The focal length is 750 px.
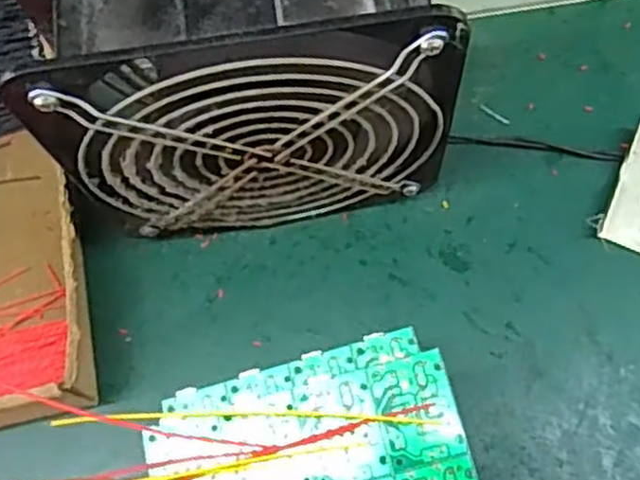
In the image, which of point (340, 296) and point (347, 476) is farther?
point (340, 296)

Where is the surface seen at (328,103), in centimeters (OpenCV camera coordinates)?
(0.3, -4.8, 26.4)

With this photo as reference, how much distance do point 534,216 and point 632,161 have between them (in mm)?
56

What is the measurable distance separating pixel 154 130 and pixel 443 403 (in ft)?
0.443

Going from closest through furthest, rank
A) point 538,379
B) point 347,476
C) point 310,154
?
point 347,476, point 310,154, point 538,379

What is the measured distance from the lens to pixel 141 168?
0.292 meters

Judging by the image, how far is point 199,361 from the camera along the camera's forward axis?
0.350m

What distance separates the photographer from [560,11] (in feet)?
1.314

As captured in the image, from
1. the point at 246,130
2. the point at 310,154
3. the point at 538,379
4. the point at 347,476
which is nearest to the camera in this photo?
the point at 347,476

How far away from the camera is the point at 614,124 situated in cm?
37.9

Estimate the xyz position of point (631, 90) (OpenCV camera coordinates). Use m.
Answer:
(0.164, -0.078, 0.385)

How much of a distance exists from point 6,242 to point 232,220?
115 millimetres

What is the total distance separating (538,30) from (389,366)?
229mm

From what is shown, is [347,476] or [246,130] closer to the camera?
[347,476]

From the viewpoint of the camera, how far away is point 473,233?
36.2 cm

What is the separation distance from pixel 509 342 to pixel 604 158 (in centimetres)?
10.6

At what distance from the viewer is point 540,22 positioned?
15.67 inches

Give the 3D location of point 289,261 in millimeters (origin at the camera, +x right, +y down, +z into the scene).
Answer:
(-15, 10, 362)

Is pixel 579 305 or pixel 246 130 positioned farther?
pixel 579 305

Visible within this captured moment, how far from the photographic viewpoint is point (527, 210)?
14.33 inches

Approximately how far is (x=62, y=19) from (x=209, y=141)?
64mm

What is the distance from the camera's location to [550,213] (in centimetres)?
36.3

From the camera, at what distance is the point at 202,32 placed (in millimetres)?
229
